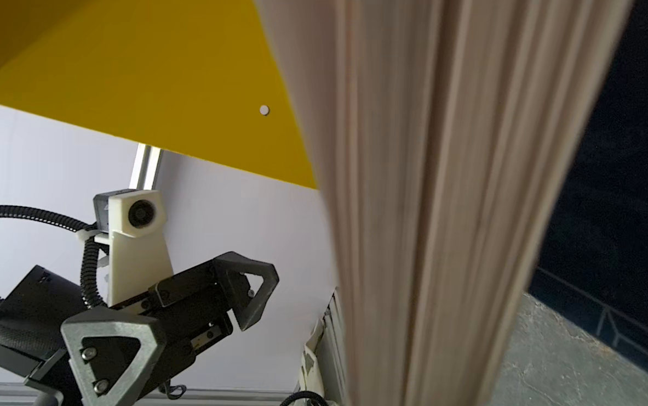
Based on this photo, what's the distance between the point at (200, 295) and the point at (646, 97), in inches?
around 13.4 in
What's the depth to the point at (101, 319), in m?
around 0.268 m
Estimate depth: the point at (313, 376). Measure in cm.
around 72.6 cm
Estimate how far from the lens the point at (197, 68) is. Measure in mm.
around 215 mm
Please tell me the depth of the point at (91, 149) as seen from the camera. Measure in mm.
around 610 mm
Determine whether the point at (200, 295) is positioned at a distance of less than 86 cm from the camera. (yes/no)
yes
